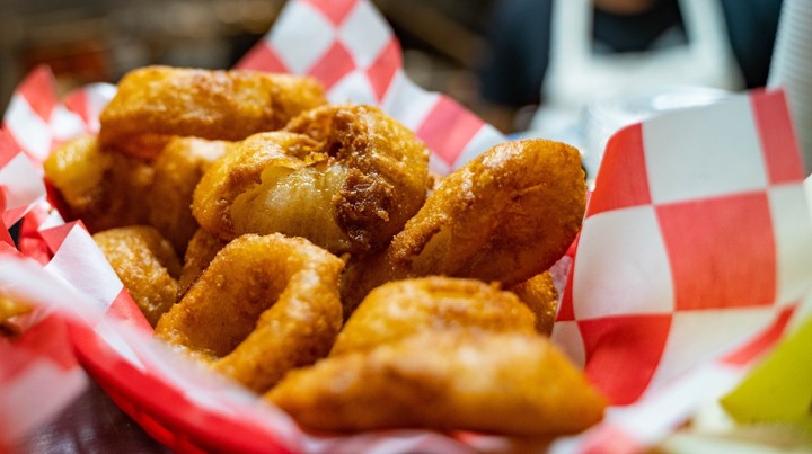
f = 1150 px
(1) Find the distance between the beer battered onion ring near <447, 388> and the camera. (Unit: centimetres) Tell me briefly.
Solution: 26 centimeters from the camera.
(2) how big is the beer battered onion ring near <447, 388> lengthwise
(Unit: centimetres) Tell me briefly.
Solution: It measures roughly 7 centimeters.
